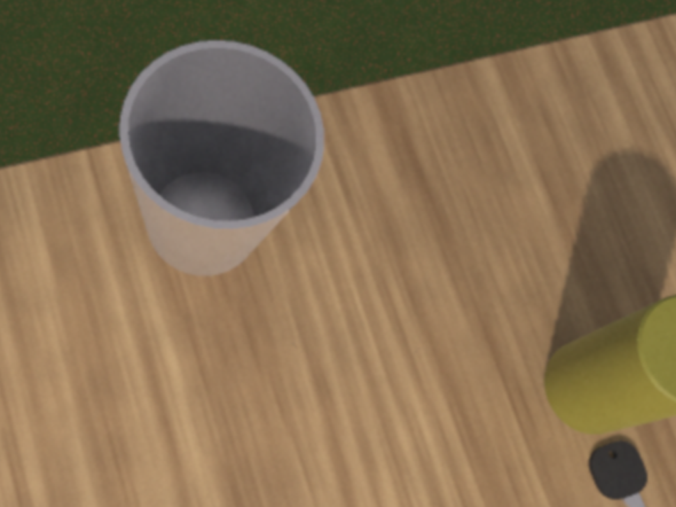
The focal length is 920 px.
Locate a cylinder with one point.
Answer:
(648, 366)

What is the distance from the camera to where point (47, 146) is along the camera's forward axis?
133.4 cm

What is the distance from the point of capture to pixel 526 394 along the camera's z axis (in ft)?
1.428

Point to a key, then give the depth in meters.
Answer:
[621,479], 0.429 meters

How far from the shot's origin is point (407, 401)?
42.2cm

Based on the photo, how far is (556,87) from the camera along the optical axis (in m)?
0.491

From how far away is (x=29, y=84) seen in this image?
1358 mm

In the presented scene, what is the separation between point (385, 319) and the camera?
17.00 inches

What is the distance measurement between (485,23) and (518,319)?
1.197 metres

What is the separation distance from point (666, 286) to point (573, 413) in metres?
0.092

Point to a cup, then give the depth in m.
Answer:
(219,151), 0.414 m

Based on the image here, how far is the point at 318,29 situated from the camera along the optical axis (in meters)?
1.492

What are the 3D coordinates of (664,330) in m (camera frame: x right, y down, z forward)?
(0.124, 0.030, 0.364)

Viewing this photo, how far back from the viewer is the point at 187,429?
396mm

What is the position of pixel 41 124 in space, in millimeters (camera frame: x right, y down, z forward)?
(-438, -191, 1343)
